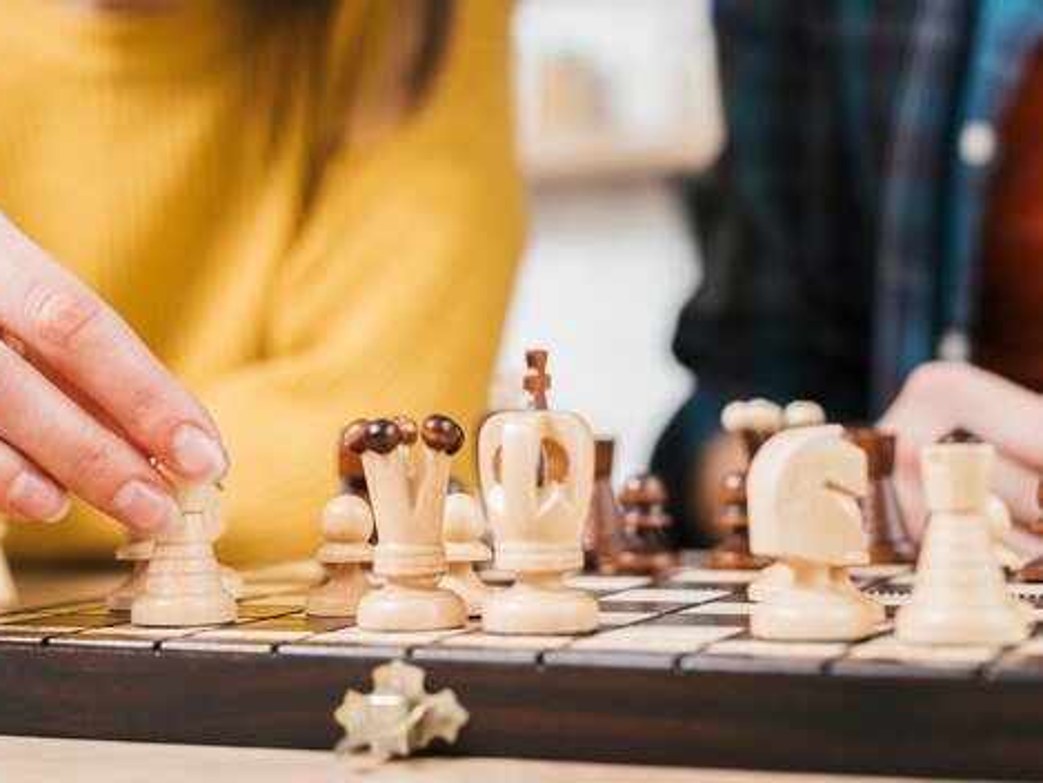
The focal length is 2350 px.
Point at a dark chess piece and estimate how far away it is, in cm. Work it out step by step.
Location: (883, 501)
Endpoints: (868, 428), (892, 561)
Apparent size = sqrt((892 - 868)^2 + (561 - 428)^2) = 135 px
Actual size: about 4.4 cm
Distance from the camera = focal length * actual size / apparent size = 2350 * 4.4 / 135 = 76.6 cm
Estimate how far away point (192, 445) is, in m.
0.63
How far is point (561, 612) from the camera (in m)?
0.58
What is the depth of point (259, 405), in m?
0.99
